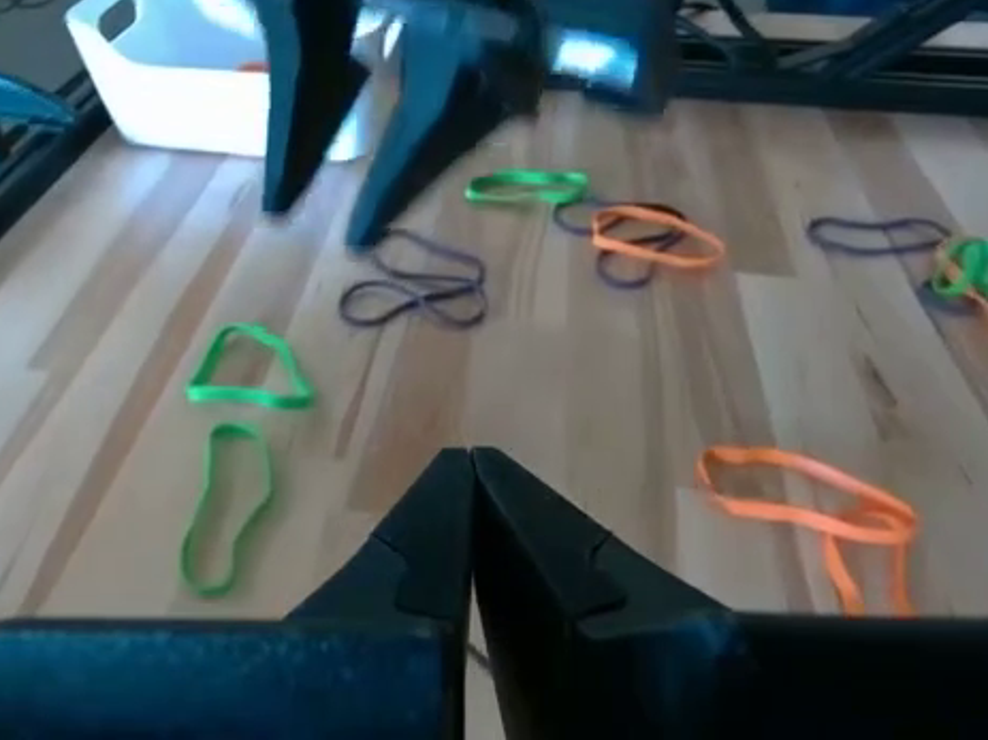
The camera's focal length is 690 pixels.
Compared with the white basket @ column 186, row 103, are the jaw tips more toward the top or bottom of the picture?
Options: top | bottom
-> bottom
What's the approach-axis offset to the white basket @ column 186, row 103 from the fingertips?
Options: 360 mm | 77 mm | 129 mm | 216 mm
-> 360 mm
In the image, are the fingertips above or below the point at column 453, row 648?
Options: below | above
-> above
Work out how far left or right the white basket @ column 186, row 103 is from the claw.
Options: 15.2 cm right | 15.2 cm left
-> 15.2 cm left
